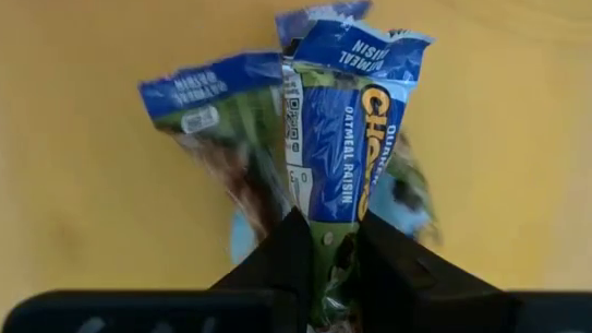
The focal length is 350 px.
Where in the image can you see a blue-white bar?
(337, 122)

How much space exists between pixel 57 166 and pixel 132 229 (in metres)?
0.03

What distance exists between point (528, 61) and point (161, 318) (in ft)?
0.52

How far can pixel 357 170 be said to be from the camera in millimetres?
84

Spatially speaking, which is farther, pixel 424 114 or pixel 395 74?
pixel 424 114

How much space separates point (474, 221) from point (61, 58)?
0.17m

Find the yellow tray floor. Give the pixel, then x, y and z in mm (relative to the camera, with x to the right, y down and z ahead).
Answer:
[51,232], at (-86, 23, 122)

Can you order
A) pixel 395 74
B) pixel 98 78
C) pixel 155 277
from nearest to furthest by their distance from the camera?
1. pixel 395 74
2. pixel 98 78
3. pixel 155 277

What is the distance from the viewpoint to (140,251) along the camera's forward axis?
5.13 inches

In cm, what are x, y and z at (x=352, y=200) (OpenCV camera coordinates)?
(1.3, 0.8, 8.4)

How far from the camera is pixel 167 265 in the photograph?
5.29 inches

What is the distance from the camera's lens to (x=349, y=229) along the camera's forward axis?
8.5 centimetres

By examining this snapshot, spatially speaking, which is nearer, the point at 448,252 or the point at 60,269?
the point at 60,269

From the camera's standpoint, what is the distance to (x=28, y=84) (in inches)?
4.15

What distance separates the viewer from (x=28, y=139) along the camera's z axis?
111 mm

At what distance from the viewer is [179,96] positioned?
0.307ft

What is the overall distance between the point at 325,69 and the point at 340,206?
3.3 centimetres

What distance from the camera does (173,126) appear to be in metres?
0.10

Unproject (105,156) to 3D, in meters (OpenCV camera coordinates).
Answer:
(-0.065, -0.003, 0.118)
